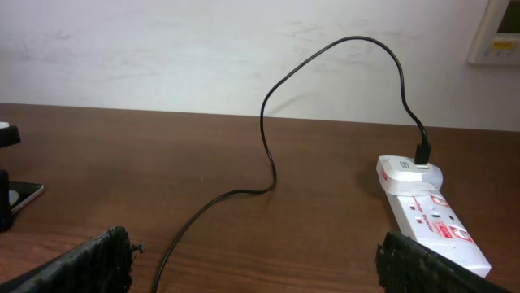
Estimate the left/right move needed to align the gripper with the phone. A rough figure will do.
left: 339 mm
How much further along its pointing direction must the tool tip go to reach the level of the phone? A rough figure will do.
around 242 mm
